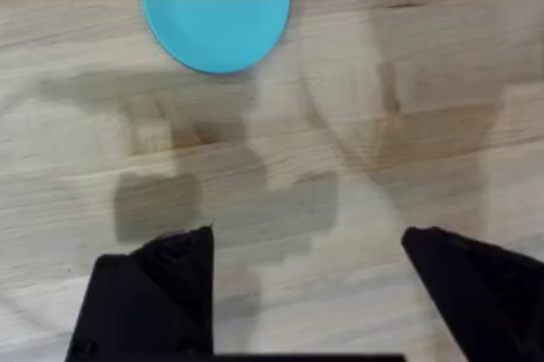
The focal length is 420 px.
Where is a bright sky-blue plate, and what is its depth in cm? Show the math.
Position in the image: (216, 28)
Endpoints: (153, 34), (281, 34)
Apparent size = 281 - 153 = 128 px
True size ≈ 10.1 cm
Distance = focal length * true size / apparent size = 420 * 10.1 / 128 = 33.1 cm
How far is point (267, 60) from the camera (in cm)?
34.5
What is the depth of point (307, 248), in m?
0.380
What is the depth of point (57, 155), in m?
0.329
